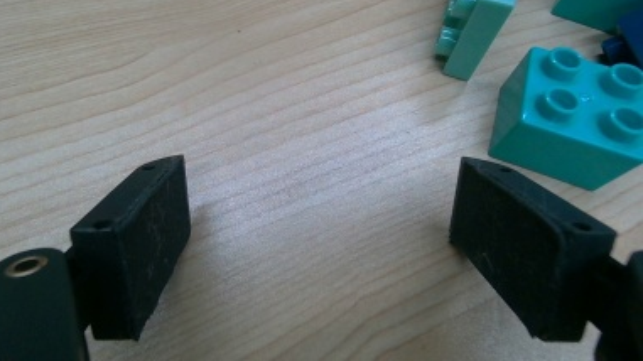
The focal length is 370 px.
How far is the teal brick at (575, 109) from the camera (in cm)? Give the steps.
True size ≈ 3.6 cm
Endpoints: (557, 178), (589, 60)
Size in the image = √((589 - 557)² + (178 - 60)²) = 122 px
Depth = focal length × true size / size in the image = 370 × 3.6 / 122 = 10.9 cm
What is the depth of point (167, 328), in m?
0.092
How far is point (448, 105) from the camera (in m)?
0.126
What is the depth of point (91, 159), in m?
0.115
